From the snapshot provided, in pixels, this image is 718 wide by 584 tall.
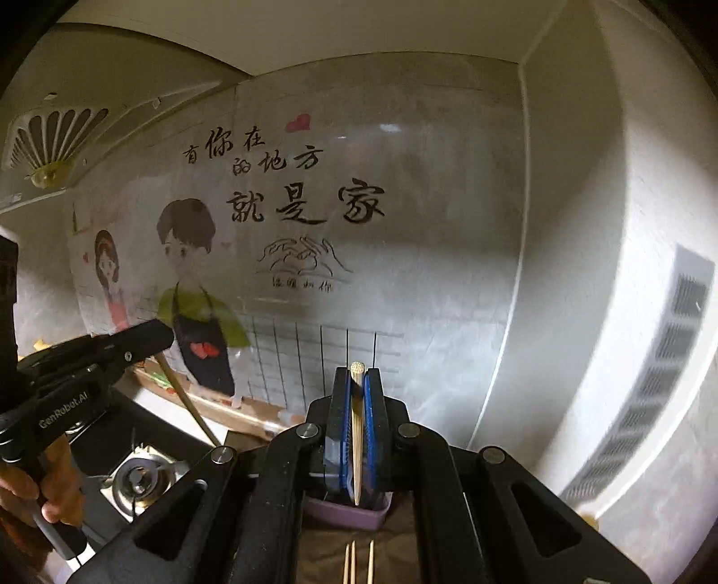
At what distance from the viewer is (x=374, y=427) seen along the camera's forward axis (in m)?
0.080

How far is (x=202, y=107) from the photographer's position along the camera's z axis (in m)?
0.312

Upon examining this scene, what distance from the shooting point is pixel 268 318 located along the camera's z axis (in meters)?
0.426

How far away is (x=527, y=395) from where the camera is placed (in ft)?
0.779

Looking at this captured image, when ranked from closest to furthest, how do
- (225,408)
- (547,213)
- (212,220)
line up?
(547,213), (212,220), (225,408)

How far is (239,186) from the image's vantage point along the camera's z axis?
353 mm

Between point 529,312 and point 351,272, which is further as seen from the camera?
point 351,272

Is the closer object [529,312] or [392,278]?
[529,312]

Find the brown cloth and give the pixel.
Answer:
(323, 552)

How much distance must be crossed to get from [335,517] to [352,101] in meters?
0.598

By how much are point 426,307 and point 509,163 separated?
0.215 metres

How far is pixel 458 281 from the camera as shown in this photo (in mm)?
332

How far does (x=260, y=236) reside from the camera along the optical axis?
1.230ft

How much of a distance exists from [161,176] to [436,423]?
67.0cm

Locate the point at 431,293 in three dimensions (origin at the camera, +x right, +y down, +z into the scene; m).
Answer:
(0.095, -0.016, 0.346)

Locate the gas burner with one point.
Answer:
(139, 480)

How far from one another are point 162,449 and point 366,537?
48.8cm

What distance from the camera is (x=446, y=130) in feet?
0.872

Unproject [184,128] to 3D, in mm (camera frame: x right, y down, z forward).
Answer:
(-300, -304, 333)
